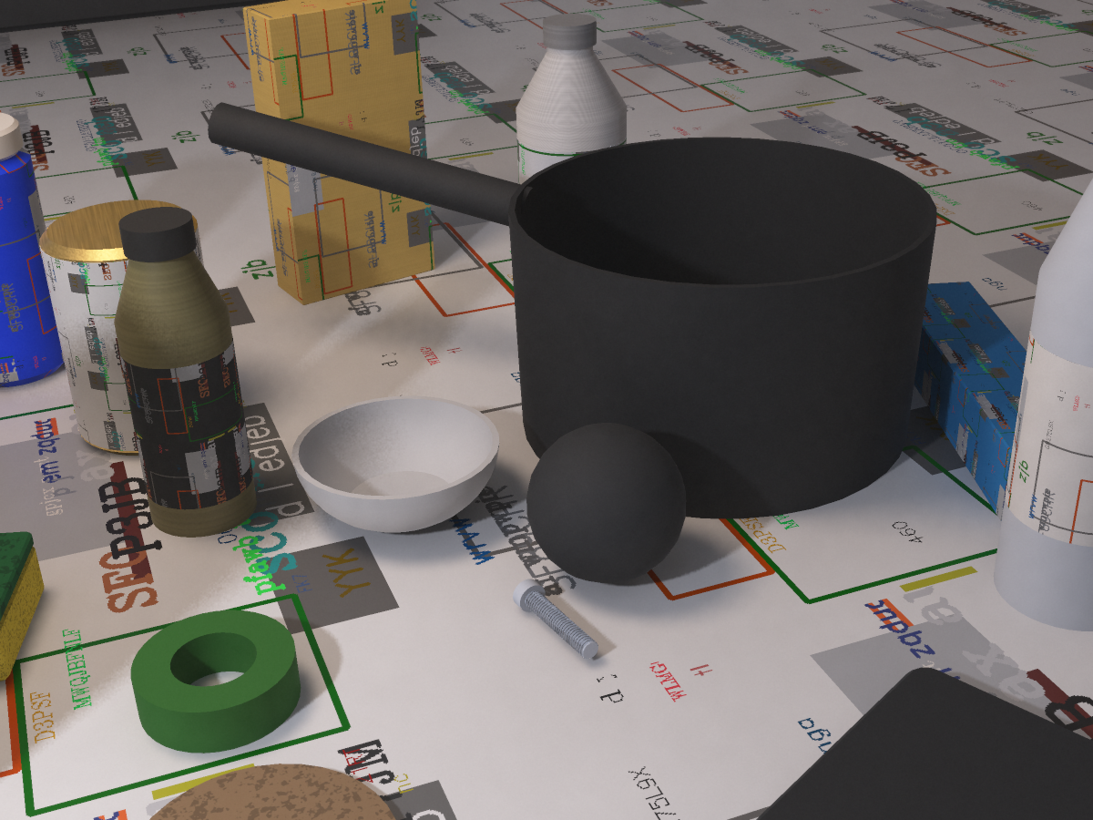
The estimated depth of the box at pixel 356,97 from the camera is 82.5cm.
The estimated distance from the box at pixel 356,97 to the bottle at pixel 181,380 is 28.4cm.
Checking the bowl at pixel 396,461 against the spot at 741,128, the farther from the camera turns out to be the spot at 741,128.
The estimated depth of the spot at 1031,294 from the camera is 84.5cm.
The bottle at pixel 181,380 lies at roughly 60.1cm from the camera.
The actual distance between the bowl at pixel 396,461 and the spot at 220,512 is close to 8.8cm.
